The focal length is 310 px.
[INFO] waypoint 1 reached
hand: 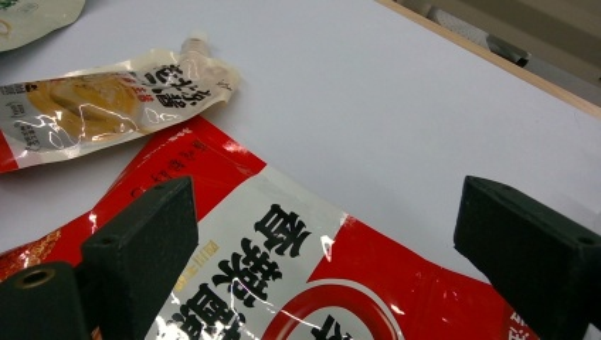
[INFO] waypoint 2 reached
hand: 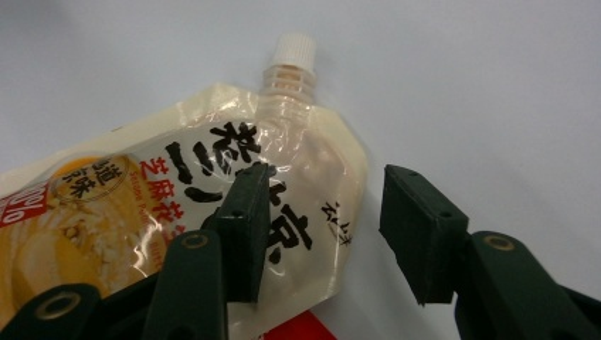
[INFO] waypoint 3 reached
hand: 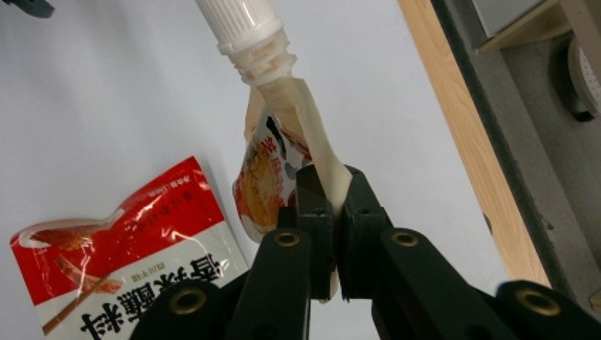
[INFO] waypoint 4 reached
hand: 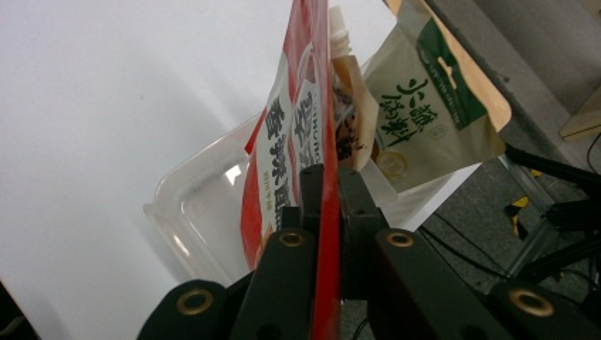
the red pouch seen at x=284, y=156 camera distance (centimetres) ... 16.1
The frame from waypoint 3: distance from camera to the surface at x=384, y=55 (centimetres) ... 40.3
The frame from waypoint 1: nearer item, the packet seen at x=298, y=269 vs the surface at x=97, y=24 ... packet seen at x=298, y=269
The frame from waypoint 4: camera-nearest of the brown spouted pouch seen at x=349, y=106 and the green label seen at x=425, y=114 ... brown spouted pouch
